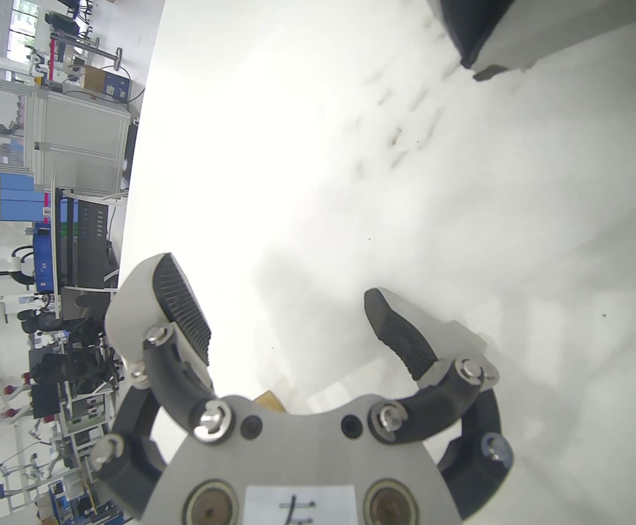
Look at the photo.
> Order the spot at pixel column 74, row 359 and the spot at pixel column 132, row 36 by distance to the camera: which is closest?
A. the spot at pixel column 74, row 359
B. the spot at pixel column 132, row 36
B. the spot at pixel column 132, row 36
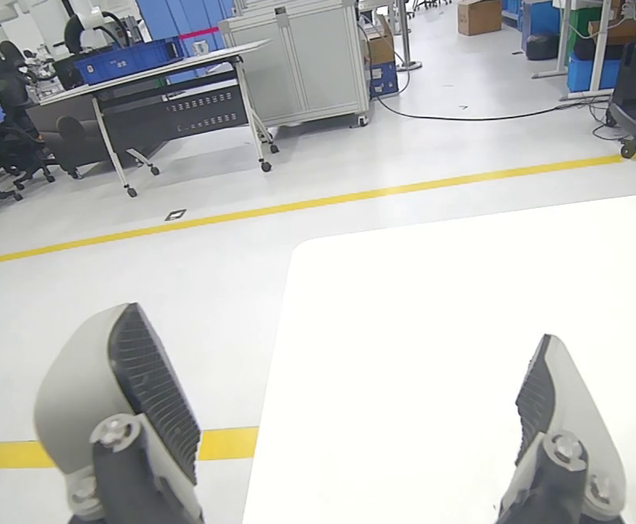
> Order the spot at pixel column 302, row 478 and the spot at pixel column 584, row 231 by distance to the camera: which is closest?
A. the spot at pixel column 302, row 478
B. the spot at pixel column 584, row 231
A. the spot at pixel column 302, row 478
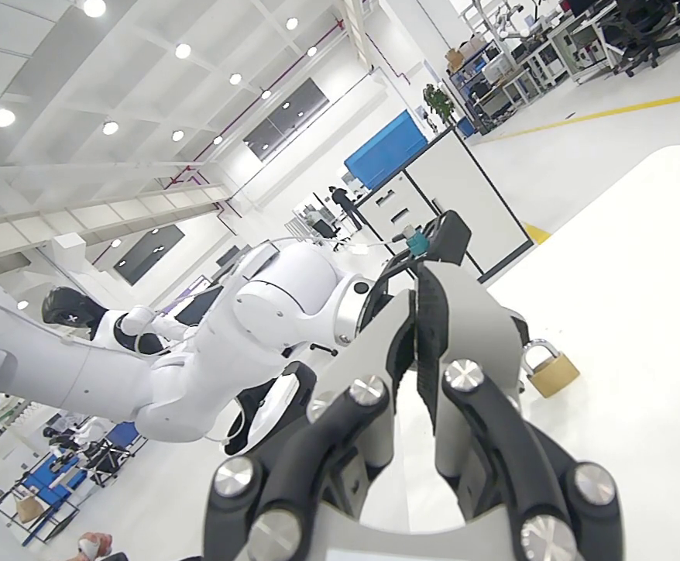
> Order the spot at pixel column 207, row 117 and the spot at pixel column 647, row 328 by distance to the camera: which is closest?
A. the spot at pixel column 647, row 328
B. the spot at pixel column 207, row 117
A. the spot at pixel column 647, row 328
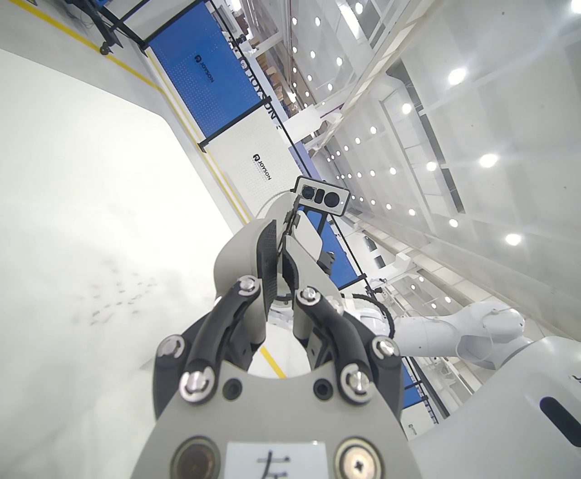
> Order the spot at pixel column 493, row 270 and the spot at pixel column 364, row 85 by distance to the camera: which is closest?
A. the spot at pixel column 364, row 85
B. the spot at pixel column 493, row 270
B. the spot at pixel column 493, row 270
